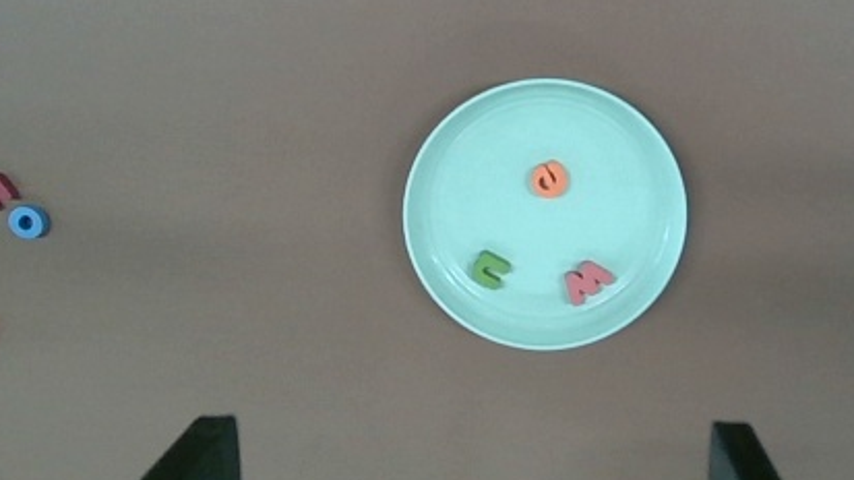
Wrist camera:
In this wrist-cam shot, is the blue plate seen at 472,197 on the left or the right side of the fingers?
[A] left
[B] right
A
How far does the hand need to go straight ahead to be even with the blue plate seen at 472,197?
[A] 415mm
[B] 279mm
A
